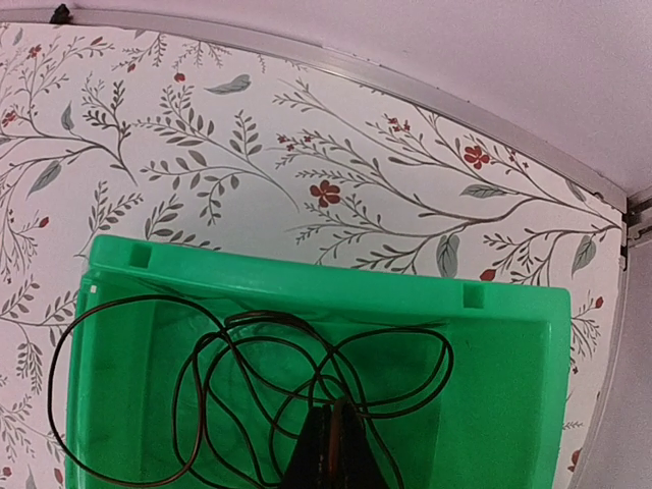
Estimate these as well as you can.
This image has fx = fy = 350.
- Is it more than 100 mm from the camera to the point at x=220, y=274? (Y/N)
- N
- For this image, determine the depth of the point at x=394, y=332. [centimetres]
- 15.3 cm
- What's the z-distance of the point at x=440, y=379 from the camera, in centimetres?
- 14.7 cm
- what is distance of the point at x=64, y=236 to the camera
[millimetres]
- 160 mm
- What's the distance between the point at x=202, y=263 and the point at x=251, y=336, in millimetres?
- 78 mm
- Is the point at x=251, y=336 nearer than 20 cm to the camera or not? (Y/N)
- Y
